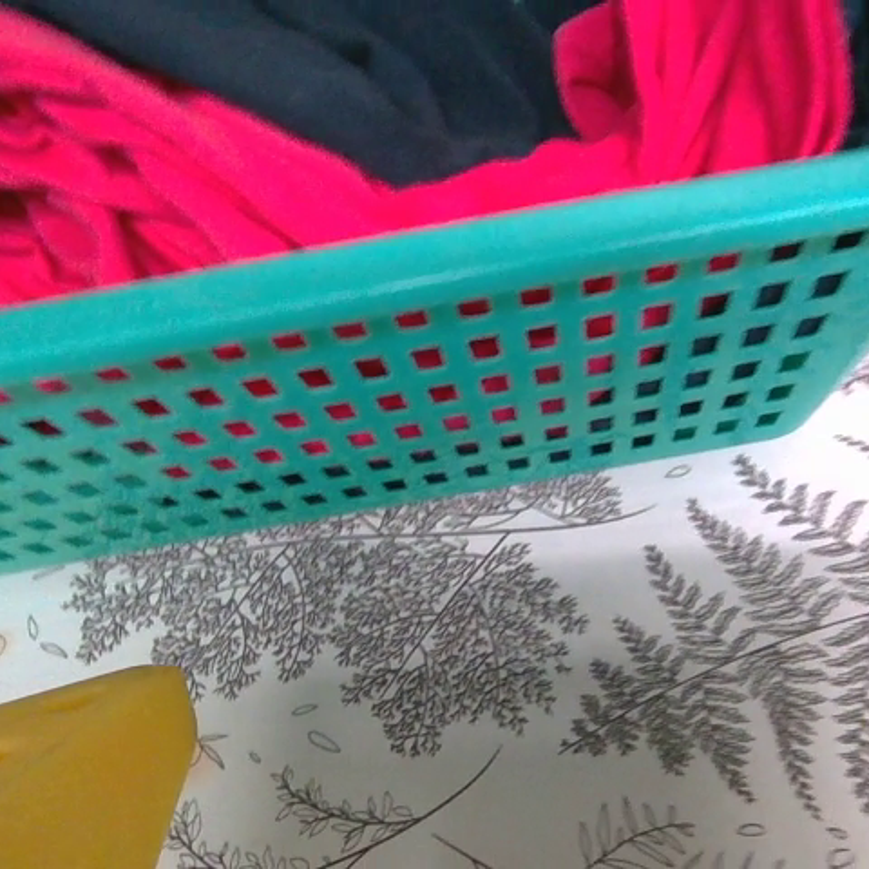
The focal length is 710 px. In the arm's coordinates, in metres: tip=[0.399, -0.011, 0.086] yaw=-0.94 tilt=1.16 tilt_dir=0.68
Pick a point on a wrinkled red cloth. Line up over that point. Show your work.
Wrinkled red cloth: pixel (93, 172)
Going straight down, the gripper lands at: (580, 815)
Offset right in the image ≈ -0.092 m
Offset up in the image ≈ 0.105 m
Image right, in the arm's axes = (cos(yaw), sin(yaw)) = (cos(-0.94), sin(-0.94)) = (0.590, -0.808)
Image up, in the arm's axes = (-sin(yaw), cos(yaw)) = (0.808, 0.590)
Move = offset right × image right + offset up × image up = -0.092 × (0.590, -0.808) + 0.105 × (0.808, 0.590) = (0.031, 0.136) m
New position = tip + move = (0.399, -0.011) + (0.031, 0.136) = (0.430, 0.125) m
Length of the move = √(0.031² + 0.136²) = 0.139 m
Already lined up (within 0.02 m)? 0.139 ≥ 0.02, so no
